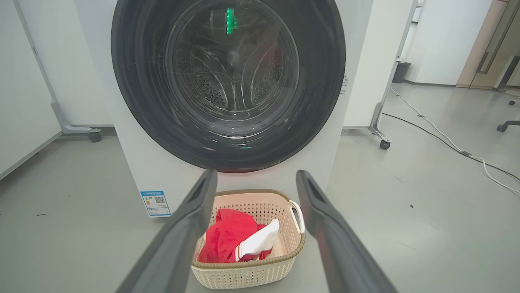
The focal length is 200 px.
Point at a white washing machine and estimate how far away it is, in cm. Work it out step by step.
Position in the image: (226, 76)
Edges: (107, 108), (345, 108)
Size in the image = 345 − 107 = 238 px
Actual size ≈ 54.6 cm
Depth = focal length × actual size / size in the image = 200 × 54.6 / 238 = 45.9 cm
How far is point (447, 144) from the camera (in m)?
1.163
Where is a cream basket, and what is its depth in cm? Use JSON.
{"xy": [266, 204], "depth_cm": 56.6}
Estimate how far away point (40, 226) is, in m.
0.571
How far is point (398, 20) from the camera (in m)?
0.895
